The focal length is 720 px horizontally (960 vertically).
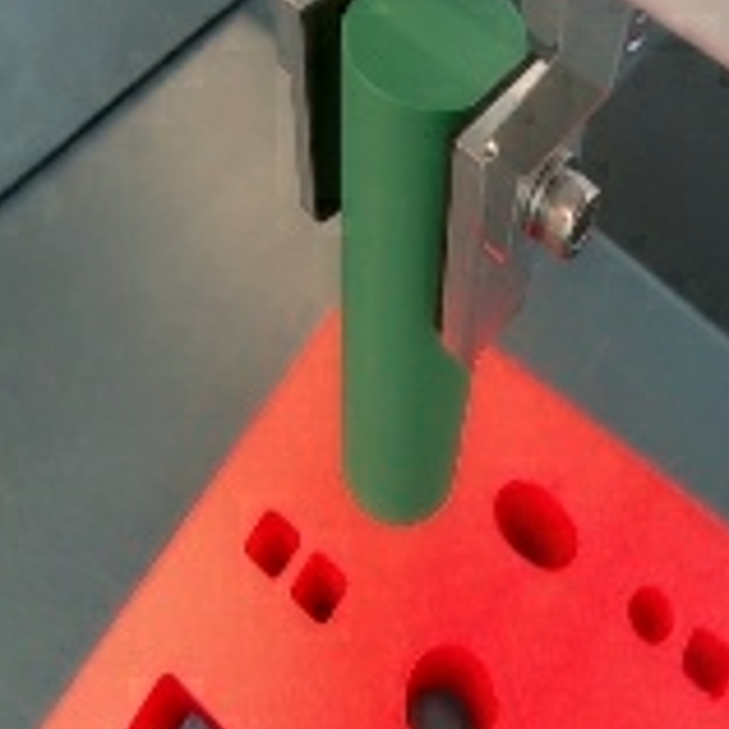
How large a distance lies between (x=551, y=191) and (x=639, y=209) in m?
0.333

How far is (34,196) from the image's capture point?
442 mm

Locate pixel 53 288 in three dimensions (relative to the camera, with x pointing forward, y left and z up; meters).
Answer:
(0.414, 0.178, 0.033)

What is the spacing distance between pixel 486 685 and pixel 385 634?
0.044m

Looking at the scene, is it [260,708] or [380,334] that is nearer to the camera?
[380,334]

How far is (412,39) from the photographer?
0.123 meters

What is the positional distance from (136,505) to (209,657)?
0.333ft

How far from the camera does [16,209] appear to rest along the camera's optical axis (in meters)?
0.438

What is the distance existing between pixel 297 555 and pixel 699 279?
260 millimetres

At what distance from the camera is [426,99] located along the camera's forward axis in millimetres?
116

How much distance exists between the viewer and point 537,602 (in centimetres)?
29.1

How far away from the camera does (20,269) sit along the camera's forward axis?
42.0 cm

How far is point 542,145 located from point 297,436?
22.5cm

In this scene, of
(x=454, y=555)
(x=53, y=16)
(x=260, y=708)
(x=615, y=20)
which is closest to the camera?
(x=615, y=20)

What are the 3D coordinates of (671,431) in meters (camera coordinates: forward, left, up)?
(0.380, -0.164, -0.027)

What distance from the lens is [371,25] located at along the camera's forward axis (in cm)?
12.4

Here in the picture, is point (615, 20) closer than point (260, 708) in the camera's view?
Yes

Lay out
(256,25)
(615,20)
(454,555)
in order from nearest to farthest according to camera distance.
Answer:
(615,20)
(454,555)
(256,25)

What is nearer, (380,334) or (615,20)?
(615,20)

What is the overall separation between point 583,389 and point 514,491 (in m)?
0.095

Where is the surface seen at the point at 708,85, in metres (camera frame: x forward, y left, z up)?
(0.366, -0.176, 0.107)

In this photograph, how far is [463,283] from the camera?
0.127 meters

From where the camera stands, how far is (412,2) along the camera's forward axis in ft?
0.420
